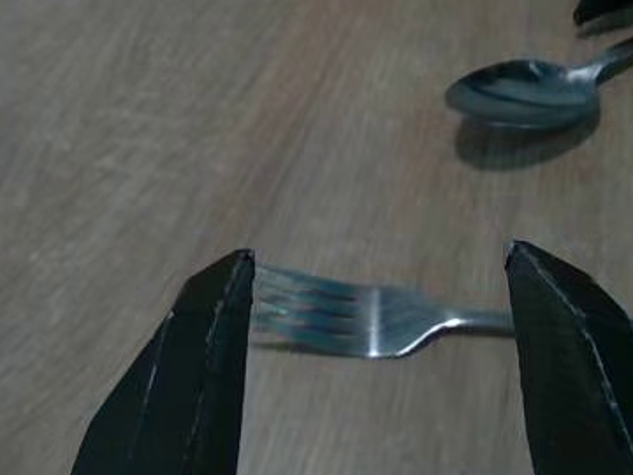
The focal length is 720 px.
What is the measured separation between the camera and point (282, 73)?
284 millimetres

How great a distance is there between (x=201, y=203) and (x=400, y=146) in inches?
2.85

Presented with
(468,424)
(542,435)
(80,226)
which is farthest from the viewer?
(80,226)

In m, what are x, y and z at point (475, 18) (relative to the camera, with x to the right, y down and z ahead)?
(0.066, -0.091, 0.292)

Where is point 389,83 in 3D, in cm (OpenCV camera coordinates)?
(2.8, -6.0, 27.4)

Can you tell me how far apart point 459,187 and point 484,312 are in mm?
50

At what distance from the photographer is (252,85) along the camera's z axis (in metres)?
0.282

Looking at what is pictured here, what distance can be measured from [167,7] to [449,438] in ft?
0.751

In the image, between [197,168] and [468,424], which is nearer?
[468,424]

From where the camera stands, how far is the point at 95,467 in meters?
0.069

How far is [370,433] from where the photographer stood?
7.57 inches

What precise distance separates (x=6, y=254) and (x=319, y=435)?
0.410 ft

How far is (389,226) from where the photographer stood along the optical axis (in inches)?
9.16

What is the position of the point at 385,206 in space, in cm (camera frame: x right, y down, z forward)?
(2.3, -1.1, 23.7)

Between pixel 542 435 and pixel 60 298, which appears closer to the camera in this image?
pixel 542 435

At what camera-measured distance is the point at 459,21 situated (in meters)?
0.292

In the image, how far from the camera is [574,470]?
0.255 ft

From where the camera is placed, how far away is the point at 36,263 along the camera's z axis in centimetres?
23.8

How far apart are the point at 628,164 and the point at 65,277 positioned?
7.41 inches

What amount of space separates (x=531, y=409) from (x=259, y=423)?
11.7cm

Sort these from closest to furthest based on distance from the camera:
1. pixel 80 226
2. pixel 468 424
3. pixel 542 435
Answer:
pixel 542 435 < pixel 468 424 < pixel 80 226

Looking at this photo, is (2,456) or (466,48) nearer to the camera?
(2,456)

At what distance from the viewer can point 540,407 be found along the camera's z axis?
0.286 ft
